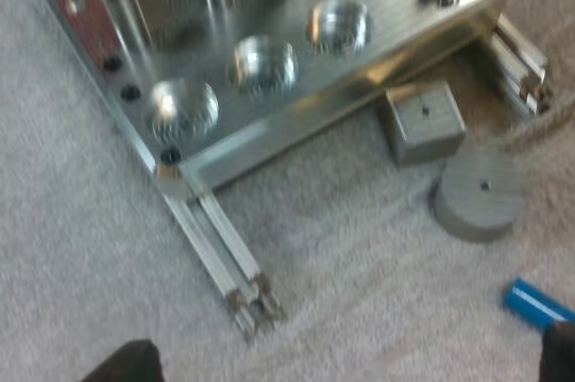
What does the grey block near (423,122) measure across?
4.5 cm
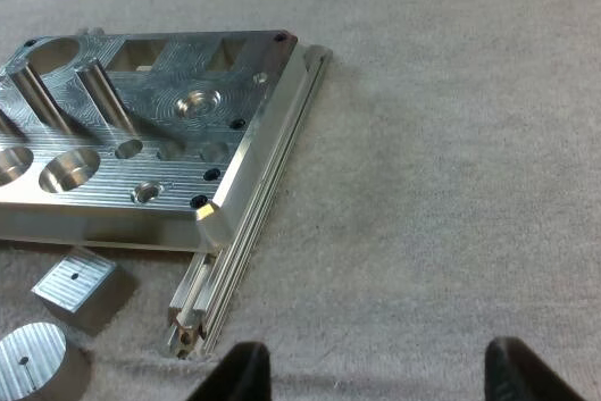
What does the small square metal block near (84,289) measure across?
4.8 cm
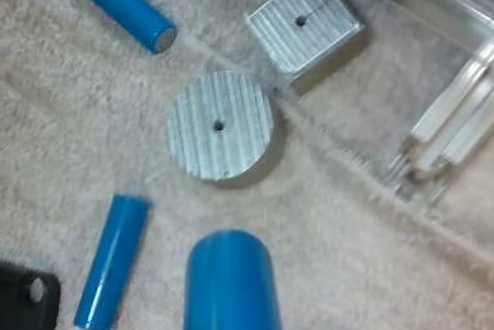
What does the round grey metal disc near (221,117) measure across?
4.8 cm
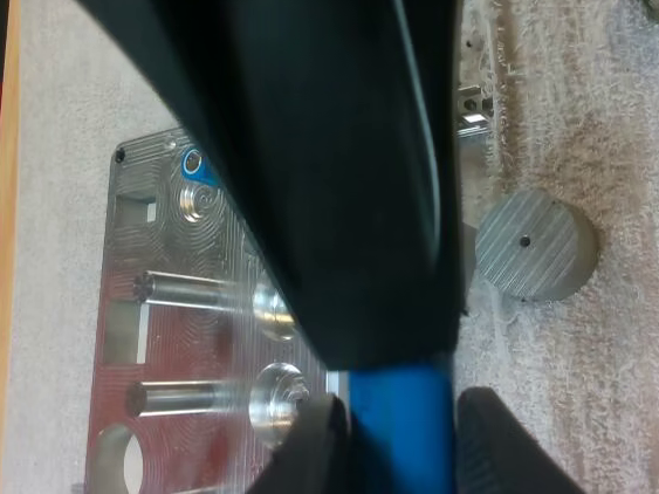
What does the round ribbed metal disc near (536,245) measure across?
5.3 cm
